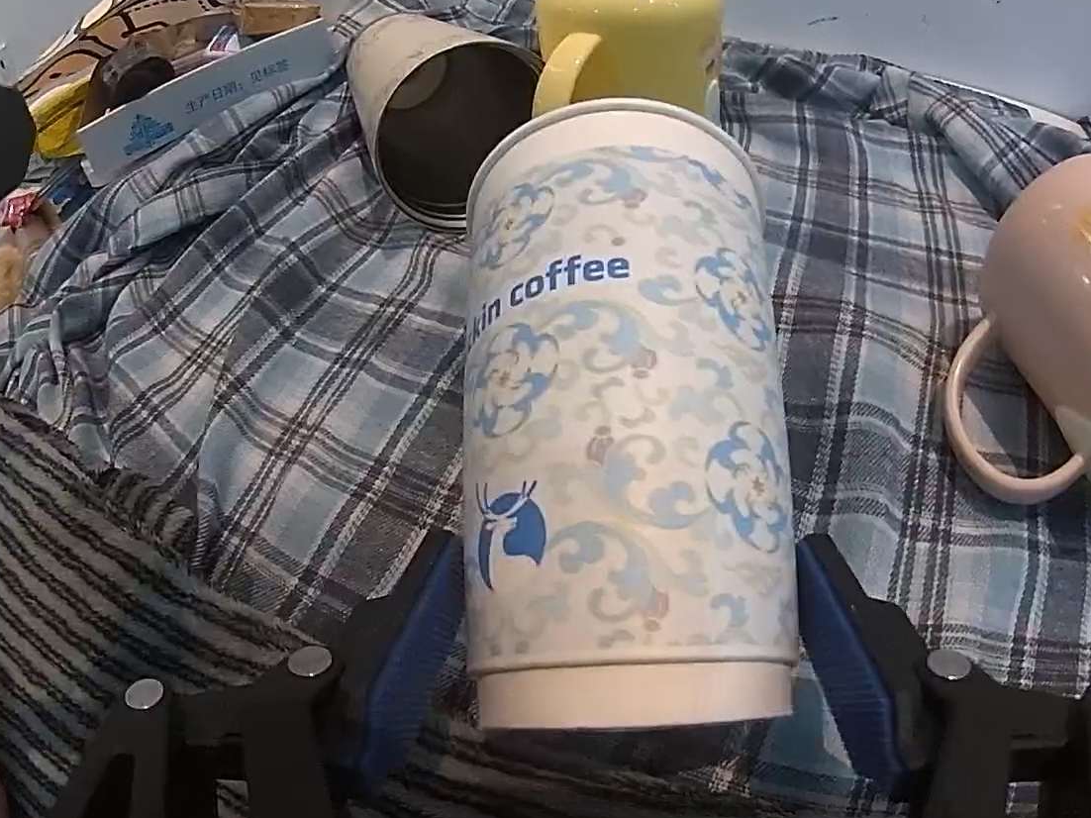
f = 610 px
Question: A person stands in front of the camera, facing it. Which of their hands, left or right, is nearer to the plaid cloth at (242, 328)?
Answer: Right

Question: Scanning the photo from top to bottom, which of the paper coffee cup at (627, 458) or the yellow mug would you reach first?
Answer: The yellow mug

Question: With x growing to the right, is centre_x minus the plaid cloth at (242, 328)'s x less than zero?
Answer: No

